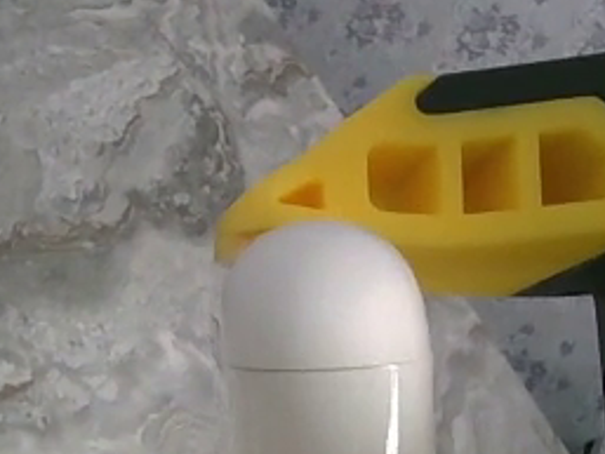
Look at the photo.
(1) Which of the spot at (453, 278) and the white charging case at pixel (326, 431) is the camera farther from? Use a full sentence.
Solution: From the camera's viewpoint, the farther of the spot at (453, 278) and the white charging case at pixel (326, 431) is the spot at (453, 278).
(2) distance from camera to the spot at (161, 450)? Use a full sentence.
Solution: The estimated depth of the spot at (161, 450) from the camera is 38.7 cm.
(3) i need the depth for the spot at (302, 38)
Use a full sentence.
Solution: Seen from the camera, the spot at (302, 38) lies at a depth of 73.2 cm.
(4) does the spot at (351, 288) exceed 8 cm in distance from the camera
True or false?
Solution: True.
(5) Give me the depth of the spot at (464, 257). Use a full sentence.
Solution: Looking through the camera, the spot at (464, 257) is about 14.3 cm away.
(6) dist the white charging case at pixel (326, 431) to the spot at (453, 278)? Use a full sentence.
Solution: Going straight from the white charging case at pixel (326, 431) to the spot at (453, 278) covers 5.7 cm.
